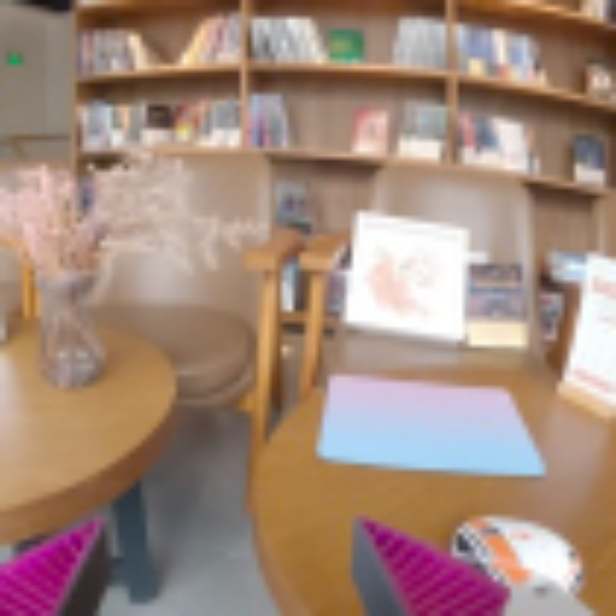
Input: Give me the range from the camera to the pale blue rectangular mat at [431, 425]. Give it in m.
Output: ~0.602 metres
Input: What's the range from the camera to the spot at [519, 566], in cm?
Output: ~34.6 centimetres
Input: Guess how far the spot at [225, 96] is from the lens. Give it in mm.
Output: ~2278 millimetres
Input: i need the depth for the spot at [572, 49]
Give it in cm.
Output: ~197.6 centimetres
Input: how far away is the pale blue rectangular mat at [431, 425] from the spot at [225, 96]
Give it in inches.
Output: ~82.5 inches
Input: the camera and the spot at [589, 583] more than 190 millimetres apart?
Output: Yes
